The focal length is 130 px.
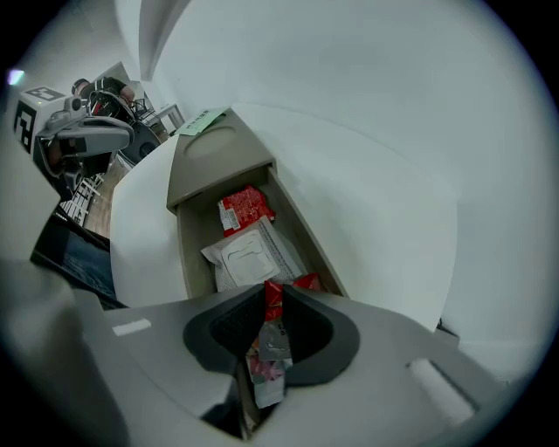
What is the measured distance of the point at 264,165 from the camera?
134mm

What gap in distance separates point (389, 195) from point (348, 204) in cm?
8.0

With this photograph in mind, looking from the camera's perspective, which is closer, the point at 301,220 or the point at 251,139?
the point at 301,220

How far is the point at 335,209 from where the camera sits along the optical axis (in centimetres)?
16.4

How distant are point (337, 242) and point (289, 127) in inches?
11.12

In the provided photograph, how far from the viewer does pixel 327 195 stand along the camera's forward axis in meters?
0.17

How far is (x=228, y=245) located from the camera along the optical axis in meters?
0.13

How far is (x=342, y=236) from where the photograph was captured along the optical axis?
0.481 feet

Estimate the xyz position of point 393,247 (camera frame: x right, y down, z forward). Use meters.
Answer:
(0.146, 0.035, 0.132)

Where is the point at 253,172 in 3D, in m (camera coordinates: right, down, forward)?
(-0.026, -0.052, 0.140)

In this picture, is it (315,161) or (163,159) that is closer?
(315,161)

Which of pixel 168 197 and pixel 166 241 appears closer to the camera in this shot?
pixel 168 197

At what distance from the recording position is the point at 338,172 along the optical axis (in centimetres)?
19.4

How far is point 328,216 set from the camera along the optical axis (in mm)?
160

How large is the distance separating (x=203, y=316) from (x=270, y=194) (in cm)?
13.6

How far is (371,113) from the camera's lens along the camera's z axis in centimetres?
19.8

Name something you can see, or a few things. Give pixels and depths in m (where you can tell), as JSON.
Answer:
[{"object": "small packet", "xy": [273, 349]}, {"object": "white packet", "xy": [248, 254], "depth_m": 0.125}, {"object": "red packet", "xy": [244, 208], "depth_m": 0.150}]

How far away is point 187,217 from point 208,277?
2.60 inches
